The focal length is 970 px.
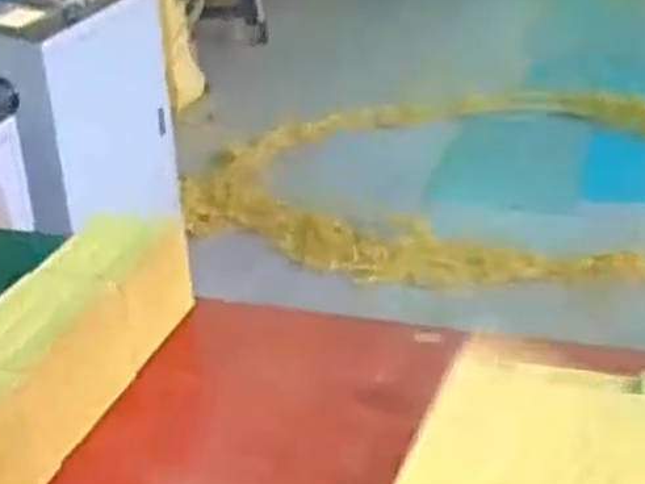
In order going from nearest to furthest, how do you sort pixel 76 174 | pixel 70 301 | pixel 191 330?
pixel 70 301, pixel 191 330, pixel 76 174

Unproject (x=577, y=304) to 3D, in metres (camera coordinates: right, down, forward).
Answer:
(0.672, 0.170, 2.698)

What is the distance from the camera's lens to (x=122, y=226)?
1032 mm

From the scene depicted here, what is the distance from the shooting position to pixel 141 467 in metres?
0.88

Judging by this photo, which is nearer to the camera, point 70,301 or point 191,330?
point 70,301

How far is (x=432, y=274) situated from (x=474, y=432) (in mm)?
2600

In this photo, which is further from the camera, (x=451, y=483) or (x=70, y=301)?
(x=70, y=301)

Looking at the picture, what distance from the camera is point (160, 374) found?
1.00m

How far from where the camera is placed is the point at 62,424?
85.6 centimetres

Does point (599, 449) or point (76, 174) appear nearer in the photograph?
point (599, 449)

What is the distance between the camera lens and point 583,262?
2.79 meters

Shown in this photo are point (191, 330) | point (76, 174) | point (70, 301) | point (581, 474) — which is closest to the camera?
point (581, 474)

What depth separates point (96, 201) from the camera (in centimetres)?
263.5

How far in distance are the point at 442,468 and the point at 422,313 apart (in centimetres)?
213.1

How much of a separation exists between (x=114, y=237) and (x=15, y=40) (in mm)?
1490

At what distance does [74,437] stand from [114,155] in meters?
1.94

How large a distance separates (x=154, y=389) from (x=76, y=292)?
0.438 ft

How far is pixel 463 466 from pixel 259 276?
2.31m

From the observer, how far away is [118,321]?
938 mm

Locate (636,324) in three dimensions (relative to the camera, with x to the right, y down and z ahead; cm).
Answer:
(78.8, 21.2, 258.6)

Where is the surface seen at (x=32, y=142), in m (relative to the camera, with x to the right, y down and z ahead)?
(-0.738, -0.255, 2.412)

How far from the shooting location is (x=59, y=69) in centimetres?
246.1

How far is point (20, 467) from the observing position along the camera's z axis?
803 mm
